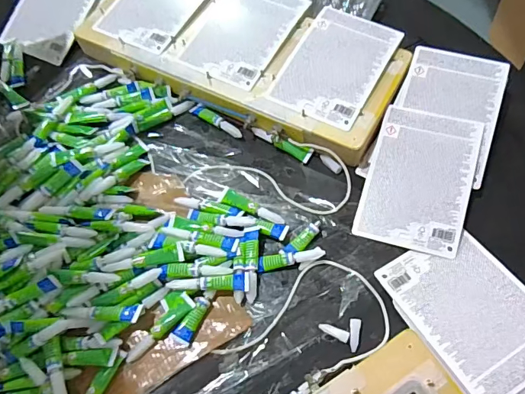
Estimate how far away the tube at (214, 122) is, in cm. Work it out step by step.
Edge pixels: (191, 109), (243, 137)
Physical size ≈ 7.6 cm
Apparent size = √((243 - 191)² + (137 - 109)²) = 59 px
Focal length ≈ 430 px
Distance from the camera = focal length · physical size / apparent size = 430 · 7.6 / 59 = 55.4 cm
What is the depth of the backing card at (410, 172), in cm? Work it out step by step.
Edge pixels: (437, 115), (405, 249)
Physical size ≈ 15.9 cm
Apparent size = √((437 - 405)² + (249 - 115)²) = 138 px
Distance from the camera = focal length · physical size / apparent size = 430 · 15.9 / 138 = 49.5 cm
